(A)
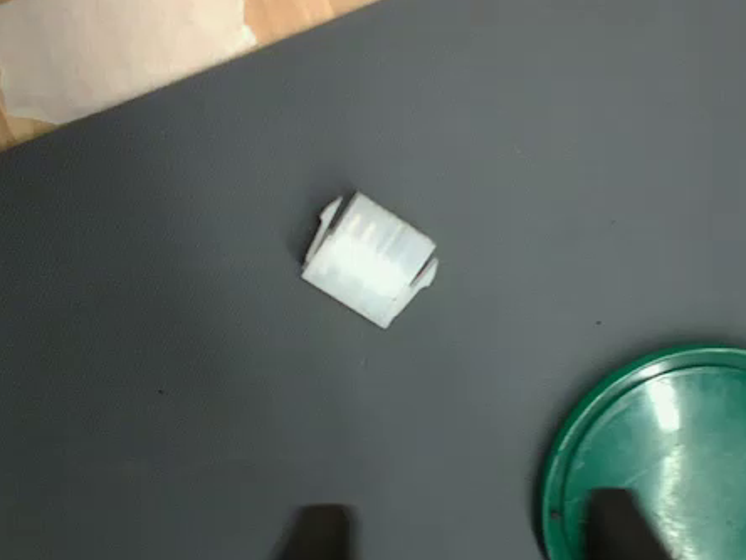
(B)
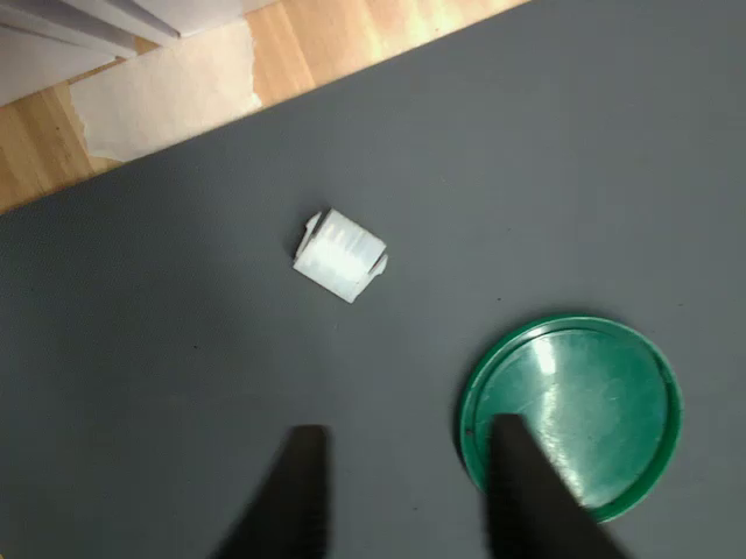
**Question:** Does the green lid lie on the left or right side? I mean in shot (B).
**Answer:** Right.

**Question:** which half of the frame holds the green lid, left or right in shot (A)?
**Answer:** Right.

